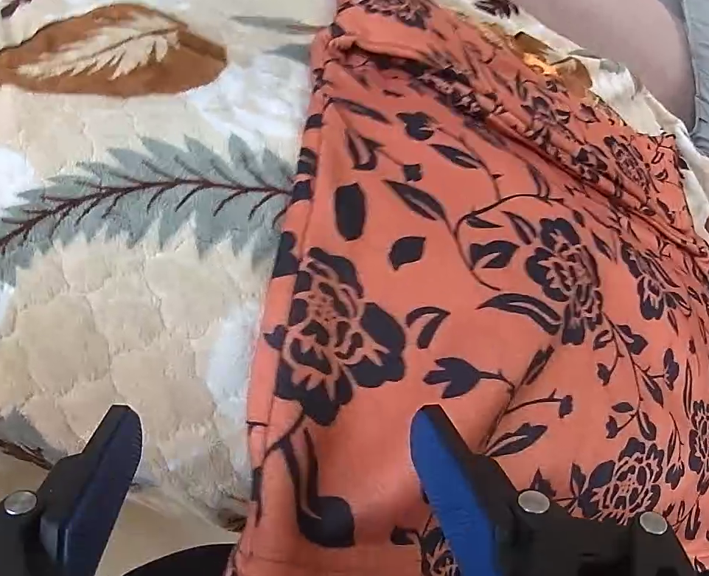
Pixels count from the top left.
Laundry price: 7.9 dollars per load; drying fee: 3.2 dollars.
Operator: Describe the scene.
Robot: A piece of orange fabric with a dark floral print lies over a soft, cream-coloured blanket decorated with leaves. The two fingers of a gripper reach in from the bottom of the view.
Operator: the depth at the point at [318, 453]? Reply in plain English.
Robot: 5.6 inches.
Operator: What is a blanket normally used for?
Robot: A blanket is normally used to keep someone warm, often in bed.
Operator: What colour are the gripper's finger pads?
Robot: The gripper's finger pads are blue.
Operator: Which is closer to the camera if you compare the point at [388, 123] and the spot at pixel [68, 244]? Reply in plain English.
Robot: The spot at pixel [68, 244] is the nearer one.
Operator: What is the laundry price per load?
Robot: 7.9 dollars.
